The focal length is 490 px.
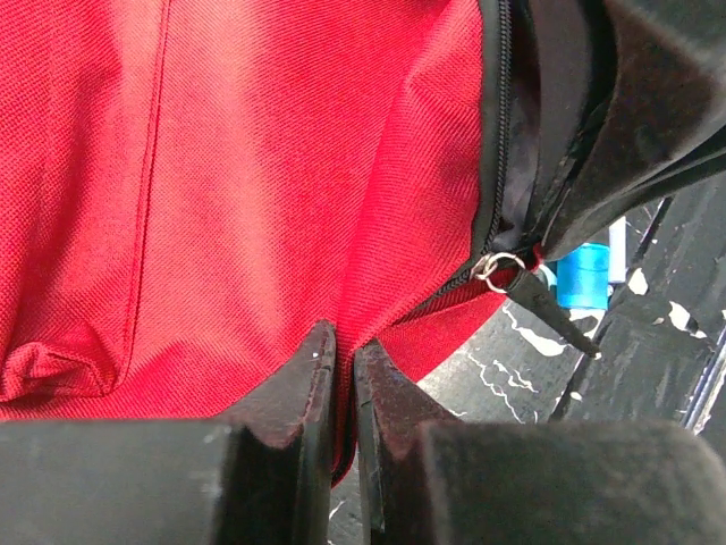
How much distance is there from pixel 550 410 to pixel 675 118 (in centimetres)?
20.5

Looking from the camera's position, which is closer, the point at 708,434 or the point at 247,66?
the point at 247,66

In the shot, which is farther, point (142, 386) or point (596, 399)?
point (596, 399)

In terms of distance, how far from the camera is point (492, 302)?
0.542 feet

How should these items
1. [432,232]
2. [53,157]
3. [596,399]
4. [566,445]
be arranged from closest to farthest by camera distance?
1. [566,445]
2. [432,232]
3. [53,157]
4. [596,399]

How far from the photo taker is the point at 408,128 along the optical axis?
14.0cm

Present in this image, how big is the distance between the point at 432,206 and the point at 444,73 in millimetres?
41

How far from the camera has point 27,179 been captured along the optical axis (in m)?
0.152

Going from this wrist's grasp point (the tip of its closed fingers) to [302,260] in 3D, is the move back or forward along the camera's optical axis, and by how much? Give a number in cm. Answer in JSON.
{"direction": "forward", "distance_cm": 2.4}

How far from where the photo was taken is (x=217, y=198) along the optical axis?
6.91 inches

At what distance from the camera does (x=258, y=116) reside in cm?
17.5

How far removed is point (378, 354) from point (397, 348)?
3.9 centimetres

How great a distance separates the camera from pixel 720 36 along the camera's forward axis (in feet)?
0.202

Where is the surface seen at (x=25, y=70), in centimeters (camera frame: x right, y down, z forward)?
(-10.6, -6.3, 15.0)

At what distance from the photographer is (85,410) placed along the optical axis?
163 mm

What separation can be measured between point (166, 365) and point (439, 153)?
118 mm

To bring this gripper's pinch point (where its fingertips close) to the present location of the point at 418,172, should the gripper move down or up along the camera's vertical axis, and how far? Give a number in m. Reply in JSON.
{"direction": "up", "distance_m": 0.047}

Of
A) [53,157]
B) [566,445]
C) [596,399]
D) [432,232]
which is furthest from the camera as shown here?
[596,399]

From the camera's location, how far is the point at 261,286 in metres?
0.172

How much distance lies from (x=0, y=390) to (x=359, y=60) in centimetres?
16.5

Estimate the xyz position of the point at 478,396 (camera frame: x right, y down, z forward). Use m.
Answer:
(0.059, 0.063, 0.250)

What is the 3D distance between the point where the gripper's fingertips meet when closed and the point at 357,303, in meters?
0.022

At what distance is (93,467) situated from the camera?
0.101ft

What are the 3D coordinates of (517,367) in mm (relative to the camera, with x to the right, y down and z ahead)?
(80, 49, 255)

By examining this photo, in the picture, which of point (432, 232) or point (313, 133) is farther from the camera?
point (313, 133)

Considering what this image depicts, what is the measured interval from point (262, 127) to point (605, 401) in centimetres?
22.3

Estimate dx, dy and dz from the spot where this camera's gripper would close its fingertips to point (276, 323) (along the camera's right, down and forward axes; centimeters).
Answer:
(-2.5, -0.1, 2.2)
